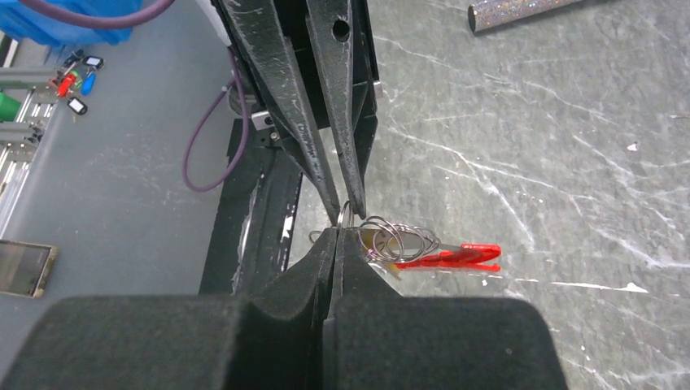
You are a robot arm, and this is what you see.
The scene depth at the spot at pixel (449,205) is 46.7 centimeters.
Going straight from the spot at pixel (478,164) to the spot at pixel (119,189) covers 55.6 centimeters.
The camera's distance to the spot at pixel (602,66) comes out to 48.8 centimeters.
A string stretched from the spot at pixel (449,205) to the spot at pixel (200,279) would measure 35.8 centimeters.
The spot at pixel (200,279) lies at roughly 49.3 centimeters from the camera.
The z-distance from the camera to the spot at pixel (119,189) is 56.6 centimeters.
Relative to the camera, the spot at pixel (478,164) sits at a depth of 47.7 centimeters.
